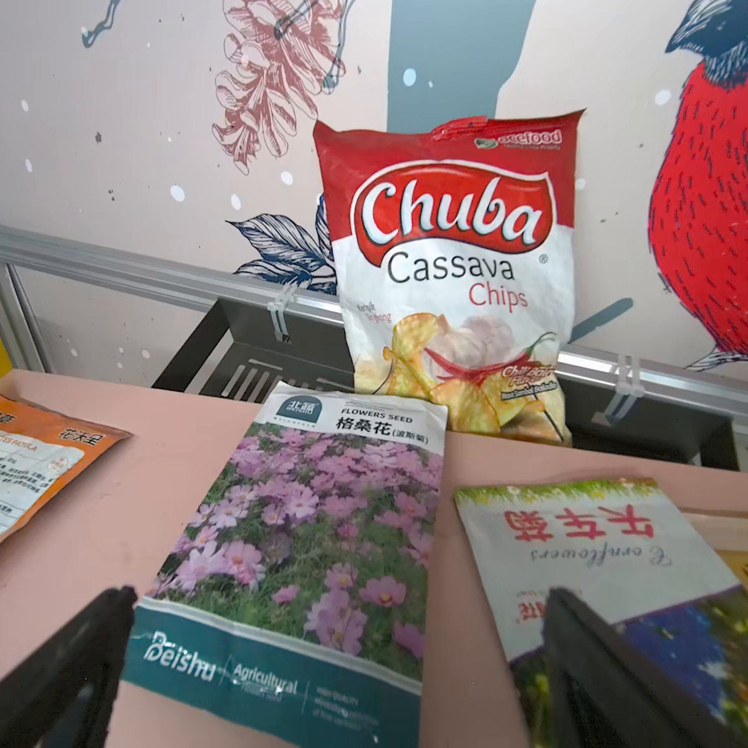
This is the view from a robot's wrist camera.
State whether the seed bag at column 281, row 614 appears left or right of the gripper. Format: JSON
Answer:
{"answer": "left"}
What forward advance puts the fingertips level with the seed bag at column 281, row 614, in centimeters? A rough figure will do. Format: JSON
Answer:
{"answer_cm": 4}
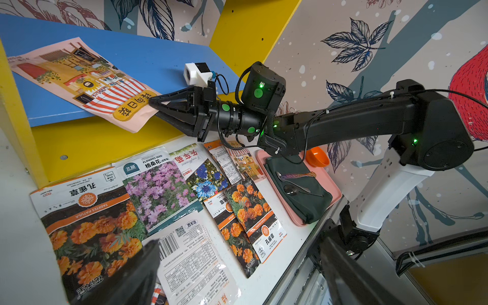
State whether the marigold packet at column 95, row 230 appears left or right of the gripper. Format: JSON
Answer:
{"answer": "left"}
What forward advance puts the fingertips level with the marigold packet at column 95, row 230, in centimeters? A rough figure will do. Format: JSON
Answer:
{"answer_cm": 12}
